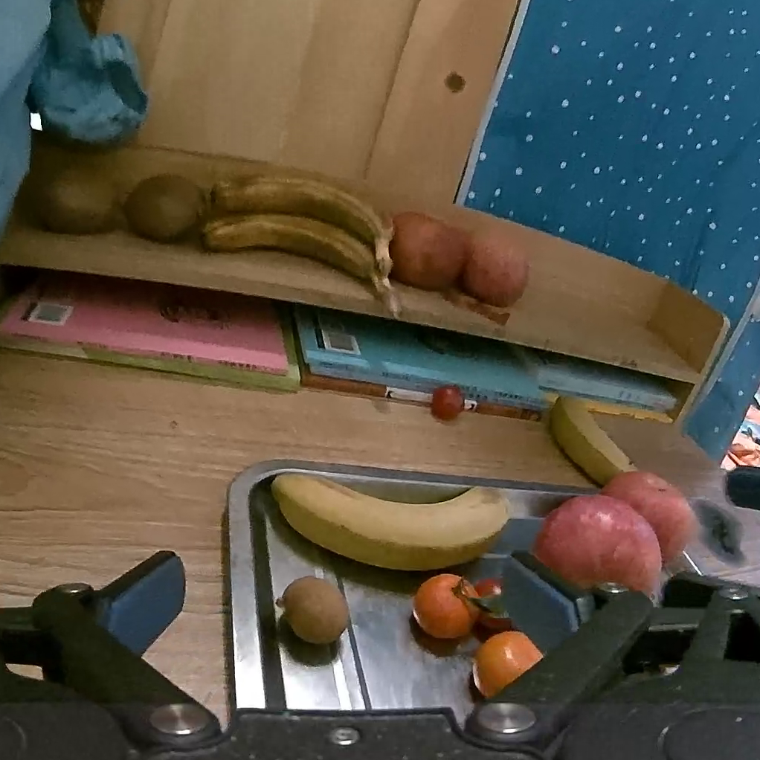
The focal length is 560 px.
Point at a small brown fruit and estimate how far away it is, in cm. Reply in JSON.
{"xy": [314, 610], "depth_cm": 21.0}
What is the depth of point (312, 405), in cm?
38.5
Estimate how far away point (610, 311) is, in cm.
56.9
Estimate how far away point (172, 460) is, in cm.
29.4
